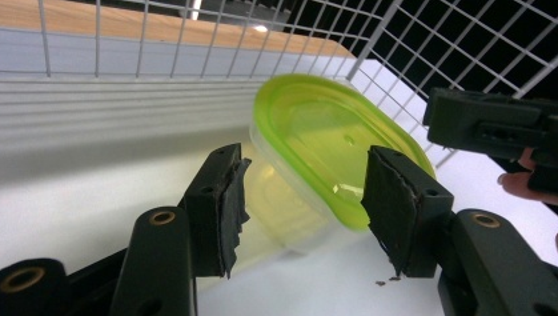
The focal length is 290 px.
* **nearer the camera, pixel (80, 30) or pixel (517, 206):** pixel (80, 30)
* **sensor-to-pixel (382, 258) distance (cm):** 21
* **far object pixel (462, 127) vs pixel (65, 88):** pixel (65, 88)
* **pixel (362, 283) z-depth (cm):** 19
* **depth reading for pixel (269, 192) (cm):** 19
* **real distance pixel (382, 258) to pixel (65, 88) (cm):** 24
